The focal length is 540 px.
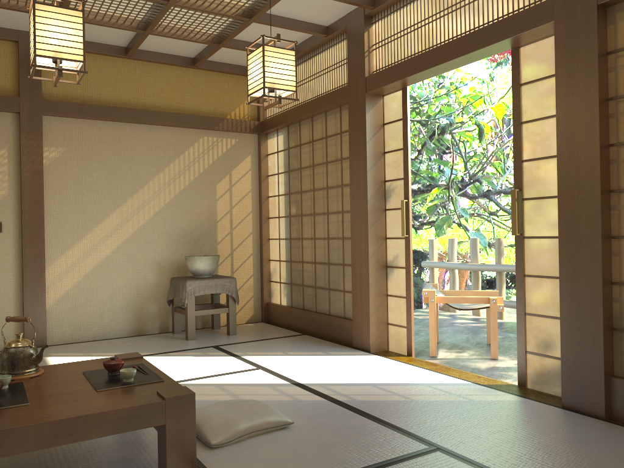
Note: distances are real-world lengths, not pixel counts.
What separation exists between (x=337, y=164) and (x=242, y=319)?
7.44 ft

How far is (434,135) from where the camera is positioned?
10434 mm

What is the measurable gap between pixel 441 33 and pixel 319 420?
2858 millimetres

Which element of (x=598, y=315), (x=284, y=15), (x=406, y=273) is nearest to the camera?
(x=598, y=315)

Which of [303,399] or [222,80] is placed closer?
[303,399]

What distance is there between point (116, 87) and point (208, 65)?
1.04 meters

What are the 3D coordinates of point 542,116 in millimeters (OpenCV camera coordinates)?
(1456, -741, 3412)

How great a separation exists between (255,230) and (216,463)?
4132mm

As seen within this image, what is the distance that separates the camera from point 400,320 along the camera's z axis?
4.61 meters

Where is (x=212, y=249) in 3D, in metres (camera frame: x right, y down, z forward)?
(-1.13, 0.18, 6.12)

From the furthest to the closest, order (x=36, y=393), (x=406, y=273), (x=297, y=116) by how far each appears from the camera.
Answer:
(x=297, y=116) > (x=406, y=273) > (x=36, y=393)

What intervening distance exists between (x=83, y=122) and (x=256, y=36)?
1.94 metres

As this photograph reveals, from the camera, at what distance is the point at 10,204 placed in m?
5.09

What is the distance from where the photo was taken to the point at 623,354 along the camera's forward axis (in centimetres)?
290

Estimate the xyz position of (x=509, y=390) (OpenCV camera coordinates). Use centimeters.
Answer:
(126, 101, 346)

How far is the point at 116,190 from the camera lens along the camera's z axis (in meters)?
5.59

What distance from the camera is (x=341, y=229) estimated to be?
5140mm

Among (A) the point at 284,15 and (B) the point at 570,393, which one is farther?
(A) the point at 284,15

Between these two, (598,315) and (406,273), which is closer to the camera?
(598,315)

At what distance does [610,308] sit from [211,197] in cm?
430

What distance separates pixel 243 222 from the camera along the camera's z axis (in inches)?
249

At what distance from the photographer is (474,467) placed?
233 centimetres

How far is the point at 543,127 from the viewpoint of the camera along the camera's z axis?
3.41 m
